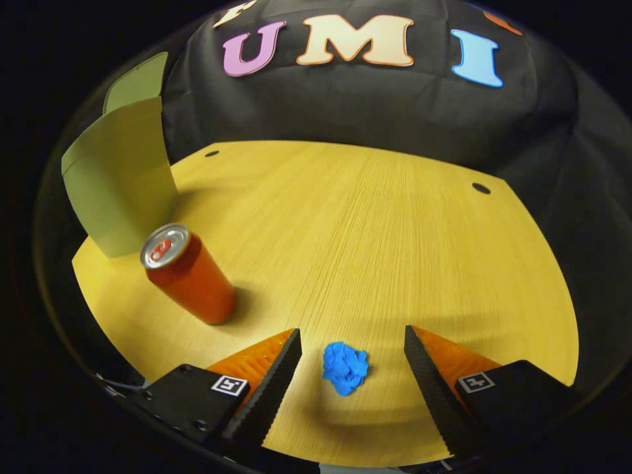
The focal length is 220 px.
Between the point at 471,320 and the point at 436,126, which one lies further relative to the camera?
the point at 436,126

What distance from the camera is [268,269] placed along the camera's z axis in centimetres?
26.4

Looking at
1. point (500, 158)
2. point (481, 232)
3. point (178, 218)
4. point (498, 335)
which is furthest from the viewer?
point (500, 158)

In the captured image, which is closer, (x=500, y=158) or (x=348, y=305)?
(x=348, y=305)

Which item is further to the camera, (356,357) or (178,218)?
(178,218)

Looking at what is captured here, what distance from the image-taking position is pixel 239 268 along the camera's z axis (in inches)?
10.49

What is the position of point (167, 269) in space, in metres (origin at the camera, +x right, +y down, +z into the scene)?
(-0.119, 0.024, 0.139)

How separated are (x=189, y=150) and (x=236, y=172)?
25.89 inches

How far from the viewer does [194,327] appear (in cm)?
19.9

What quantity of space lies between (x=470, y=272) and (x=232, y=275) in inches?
12.57

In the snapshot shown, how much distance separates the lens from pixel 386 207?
1.205 feet

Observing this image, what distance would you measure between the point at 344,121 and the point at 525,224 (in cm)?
63.4

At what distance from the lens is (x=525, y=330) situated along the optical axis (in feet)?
0.49

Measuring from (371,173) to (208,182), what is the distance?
1.335 ft

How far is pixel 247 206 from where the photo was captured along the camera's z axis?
385mm

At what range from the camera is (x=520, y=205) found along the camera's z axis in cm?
39.0

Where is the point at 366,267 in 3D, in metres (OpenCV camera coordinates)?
(0.062, 0.042, 0.260)

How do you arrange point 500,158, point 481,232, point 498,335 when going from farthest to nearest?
point 500,158 → point 481,232 → point 498,335

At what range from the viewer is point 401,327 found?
0.19 metres

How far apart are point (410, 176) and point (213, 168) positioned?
54.5cm

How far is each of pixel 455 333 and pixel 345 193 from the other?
33.1 cm

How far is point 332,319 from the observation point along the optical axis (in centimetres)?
20.6

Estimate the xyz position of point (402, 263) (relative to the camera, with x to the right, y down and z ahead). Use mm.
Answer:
(111, 37, 261)
